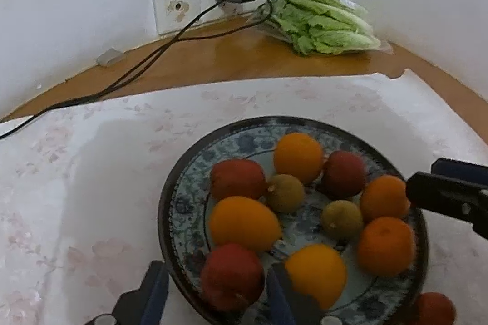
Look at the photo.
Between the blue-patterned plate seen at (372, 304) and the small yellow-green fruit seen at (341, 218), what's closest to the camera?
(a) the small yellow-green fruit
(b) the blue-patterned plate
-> (b)
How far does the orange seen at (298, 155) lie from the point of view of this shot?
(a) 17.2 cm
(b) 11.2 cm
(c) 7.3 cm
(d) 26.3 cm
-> (a)
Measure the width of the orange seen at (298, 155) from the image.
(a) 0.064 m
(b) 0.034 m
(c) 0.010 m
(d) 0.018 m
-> (b)
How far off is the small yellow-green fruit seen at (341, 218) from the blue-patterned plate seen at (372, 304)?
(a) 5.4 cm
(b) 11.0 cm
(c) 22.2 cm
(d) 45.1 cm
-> (a)
